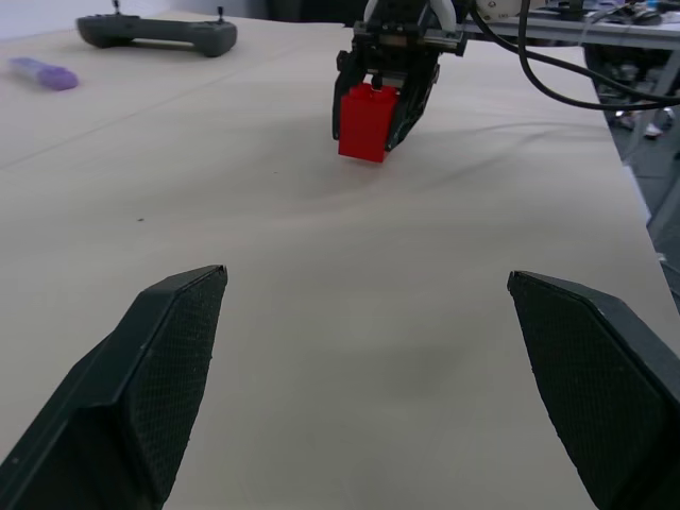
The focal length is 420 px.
Is the spot at (170, 97) less than 820 mm from the camera? (yes/no) Yes.
The spot at (630, 215) is how far from the camera? 246 mm.
How far into the scene is the spot at (607, 373), counting from the camera? 67 mm.
Find the distance between the spot at (271, 180) and the camera. 263 mm.
